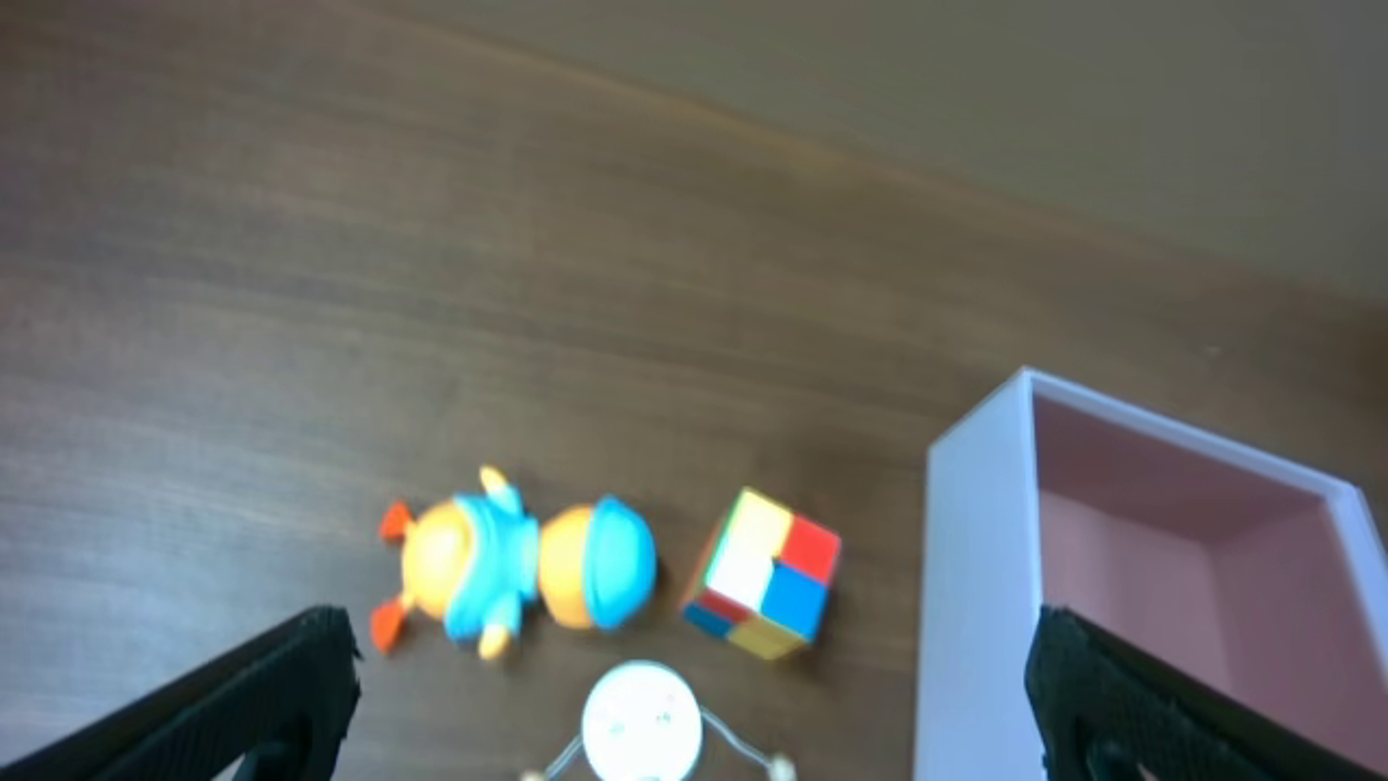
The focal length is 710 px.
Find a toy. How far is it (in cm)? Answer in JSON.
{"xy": [484, 562], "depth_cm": 27.9}
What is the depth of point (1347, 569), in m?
0.343
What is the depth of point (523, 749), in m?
0.289
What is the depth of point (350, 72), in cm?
47.0
